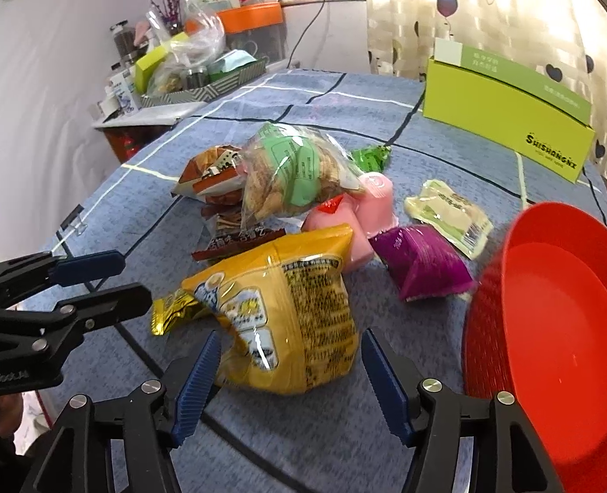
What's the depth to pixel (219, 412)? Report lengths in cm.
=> 13.3 centimeters.
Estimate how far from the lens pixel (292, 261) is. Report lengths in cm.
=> 13.3 centimeters.
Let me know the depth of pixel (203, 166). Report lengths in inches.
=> 8.4 inches.
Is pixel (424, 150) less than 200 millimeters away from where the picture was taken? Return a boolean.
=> False
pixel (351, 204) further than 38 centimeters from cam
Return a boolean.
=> False
